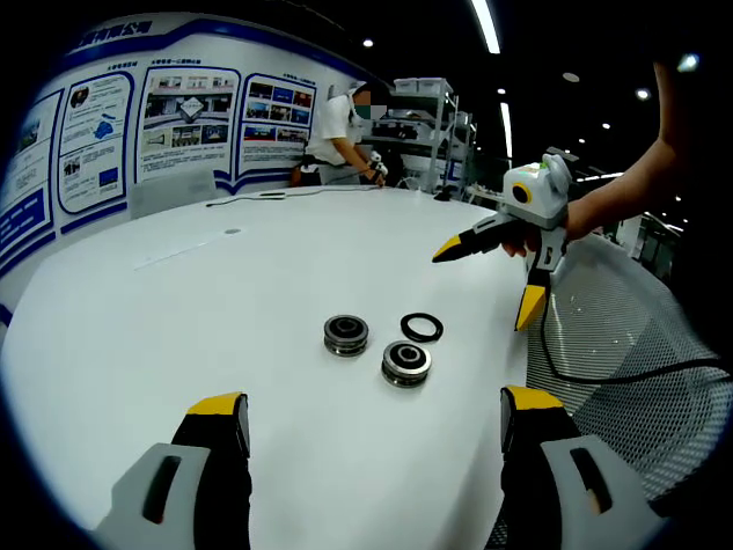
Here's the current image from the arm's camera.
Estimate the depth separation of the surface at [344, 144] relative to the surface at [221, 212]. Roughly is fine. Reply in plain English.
It's 73 cm deeper.
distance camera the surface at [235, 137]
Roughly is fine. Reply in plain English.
The surface at [235, 137] sits about 178 cm away.
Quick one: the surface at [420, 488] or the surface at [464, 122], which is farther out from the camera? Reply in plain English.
Probably the surface at [464, 122].
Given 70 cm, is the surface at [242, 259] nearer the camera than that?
yes
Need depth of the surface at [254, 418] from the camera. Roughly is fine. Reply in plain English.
14 cm, roughly.
